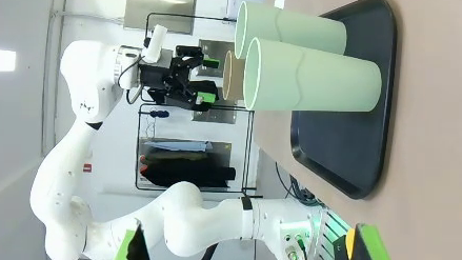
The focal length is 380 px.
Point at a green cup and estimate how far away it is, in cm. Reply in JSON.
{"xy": [287, 77], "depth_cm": 41.6}
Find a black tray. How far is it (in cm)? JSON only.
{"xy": [339, 145], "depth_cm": 56.0}
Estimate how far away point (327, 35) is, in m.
0.541
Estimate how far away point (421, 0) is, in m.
0.368
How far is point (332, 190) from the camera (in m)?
0.561
